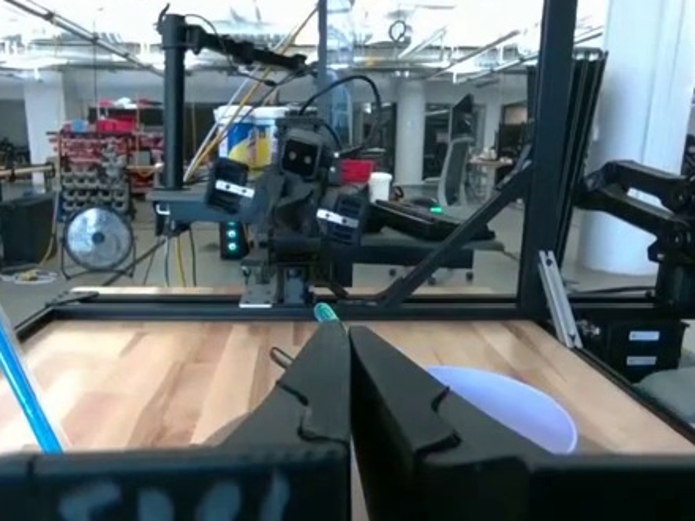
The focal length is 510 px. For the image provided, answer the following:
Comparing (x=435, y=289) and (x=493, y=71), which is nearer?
(x=435, y=289)

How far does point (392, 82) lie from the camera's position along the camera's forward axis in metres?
3.570

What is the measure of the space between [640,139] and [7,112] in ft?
14.659

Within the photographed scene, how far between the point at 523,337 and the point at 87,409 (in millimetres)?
427

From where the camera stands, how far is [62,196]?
351.9 centimetres

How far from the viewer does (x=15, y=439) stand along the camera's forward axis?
36.4 cm

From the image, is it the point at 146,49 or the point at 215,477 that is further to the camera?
the point at 146,49

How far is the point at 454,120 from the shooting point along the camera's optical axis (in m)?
3.454

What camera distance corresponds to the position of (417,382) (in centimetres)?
7.8

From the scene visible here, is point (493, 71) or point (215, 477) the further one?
point (493, 71)

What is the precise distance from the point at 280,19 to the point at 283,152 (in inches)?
145.19

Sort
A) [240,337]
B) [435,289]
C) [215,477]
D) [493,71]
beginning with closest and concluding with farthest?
[215,477] < [240,337] < [435,289] < [493,71]

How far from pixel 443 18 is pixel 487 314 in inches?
142.52

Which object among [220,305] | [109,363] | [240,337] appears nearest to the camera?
[109,363]

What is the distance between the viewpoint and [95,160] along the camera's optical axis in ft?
11.659

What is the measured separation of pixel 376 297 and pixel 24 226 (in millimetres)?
3554

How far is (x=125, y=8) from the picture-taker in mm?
3702

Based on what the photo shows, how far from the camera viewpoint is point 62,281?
2889 mm

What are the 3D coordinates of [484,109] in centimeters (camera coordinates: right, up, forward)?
(95.7, 106.8, 369.3)

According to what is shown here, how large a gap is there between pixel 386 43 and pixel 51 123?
107.09 inches

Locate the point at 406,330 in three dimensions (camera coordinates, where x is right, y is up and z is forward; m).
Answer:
(0.063, -0.076, 0.561)

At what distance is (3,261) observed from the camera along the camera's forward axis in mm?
3236

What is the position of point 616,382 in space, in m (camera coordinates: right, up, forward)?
(0.239, -0.109, 0.474)
